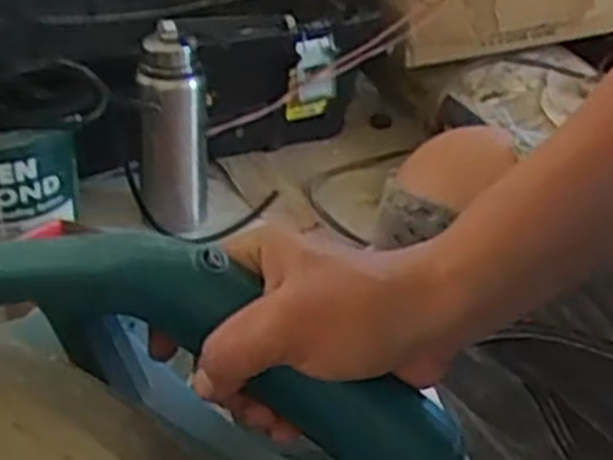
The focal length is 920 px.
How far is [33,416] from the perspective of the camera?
340 millimetres

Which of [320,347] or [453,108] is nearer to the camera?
[320,347]

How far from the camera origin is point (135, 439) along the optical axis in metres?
0.344

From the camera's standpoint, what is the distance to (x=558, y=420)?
50.0 cm

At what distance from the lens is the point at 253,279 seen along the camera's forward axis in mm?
381

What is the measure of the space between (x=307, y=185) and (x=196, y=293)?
93.8 centimetres

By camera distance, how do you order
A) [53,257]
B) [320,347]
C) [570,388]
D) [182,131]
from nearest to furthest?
1. [320,347]
2. [53,257]
3. [570,388]
4. [182,131]

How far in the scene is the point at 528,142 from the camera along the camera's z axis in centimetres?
51.9

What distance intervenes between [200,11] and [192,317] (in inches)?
45.22

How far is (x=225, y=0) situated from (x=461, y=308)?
121.0cm

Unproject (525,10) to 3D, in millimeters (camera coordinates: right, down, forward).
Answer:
(330, -332, 1413)

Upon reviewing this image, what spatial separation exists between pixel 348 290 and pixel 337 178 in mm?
986

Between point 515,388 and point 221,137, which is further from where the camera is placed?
point 221,137

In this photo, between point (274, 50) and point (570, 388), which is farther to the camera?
point (274, 50)

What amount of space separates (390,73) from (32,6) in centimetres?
55.9

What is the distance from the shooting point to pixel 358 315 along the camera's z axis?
353mm

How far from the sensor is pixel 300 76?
4.326ft

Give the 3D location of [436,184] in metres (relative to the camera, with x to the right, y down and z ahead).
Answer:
(0.072, -0.025, 0.514)

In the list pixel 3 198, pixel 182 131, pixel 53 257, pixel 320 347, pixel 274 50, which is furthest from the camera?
pixel 274 50

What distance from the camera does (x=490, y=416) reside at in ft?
1.681

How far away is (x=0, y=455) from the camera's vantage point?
0.351 metres

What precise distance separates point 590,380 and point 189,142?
720 mm

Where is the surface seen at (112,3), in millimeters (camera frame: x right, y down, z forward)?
(-298, -348, 1398)
